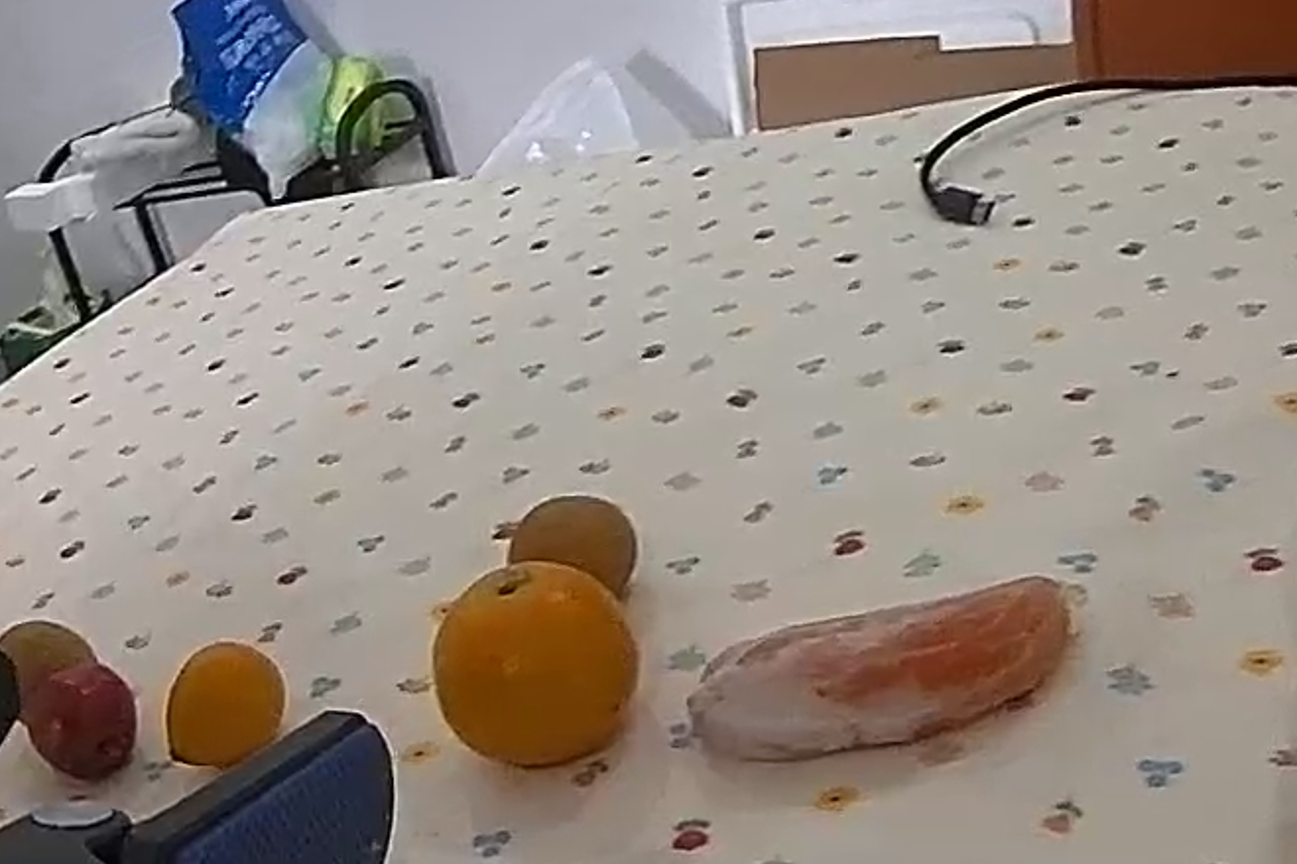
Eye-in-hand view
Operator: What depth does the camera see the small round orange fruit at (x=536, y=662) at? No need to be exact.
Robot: about 10 inches
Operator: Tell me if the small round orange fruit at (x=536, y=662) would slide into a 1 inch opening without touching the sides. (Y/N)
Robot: N
